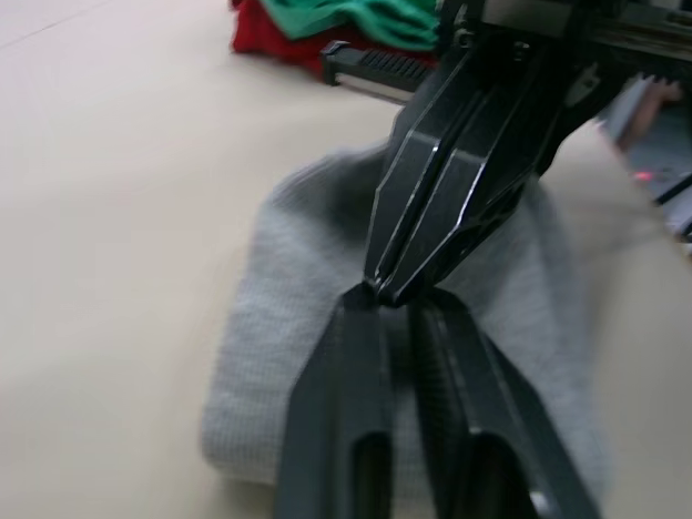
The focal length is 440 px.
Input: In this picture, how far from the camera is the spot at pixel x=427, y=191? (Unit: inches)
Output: Approx. 4 in.
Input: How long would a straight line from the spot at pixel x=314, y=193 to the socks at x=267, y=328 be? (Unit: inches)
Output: Approx. 2 in.
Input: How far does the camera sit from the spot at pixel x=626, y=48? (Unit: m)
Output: Approx. 0.11 m.
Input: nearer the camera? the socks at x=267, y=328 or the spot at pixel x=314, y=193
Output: The socks at x=267, y=328.
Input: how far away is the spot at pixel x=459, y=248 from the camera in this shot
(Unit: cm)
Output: Approx. 9 cm.
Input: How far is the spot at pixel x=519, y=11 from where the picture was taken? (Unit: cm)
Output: Approx. 11 cm.
